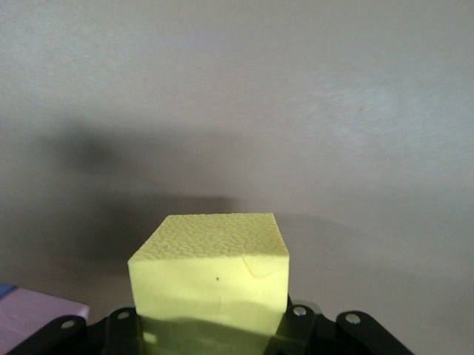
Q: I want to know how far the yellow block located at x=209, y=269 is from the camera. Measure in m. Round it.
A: 0.10 m
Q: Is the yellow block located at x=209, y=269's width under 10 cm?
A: Yes
